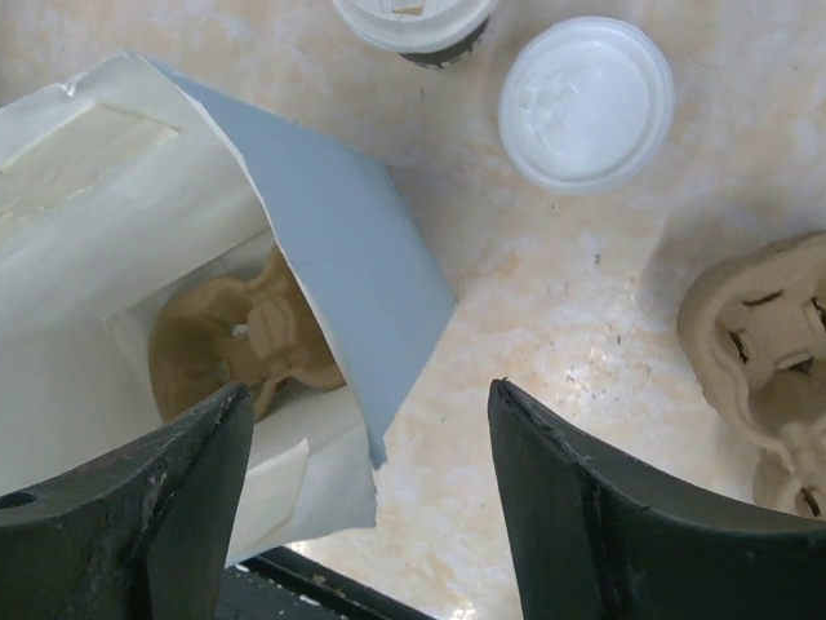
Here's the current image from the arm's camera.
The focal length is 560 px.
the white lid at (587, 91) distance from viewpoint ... 308 millimetres
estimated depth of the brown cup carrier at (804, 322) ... 320 millimetres
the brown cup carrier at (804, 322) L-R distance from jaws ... right: 248 millimetres
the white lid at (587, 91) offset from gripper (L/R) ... right: 117 millimetres
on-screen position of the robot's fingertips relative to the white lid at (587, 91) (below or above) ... below
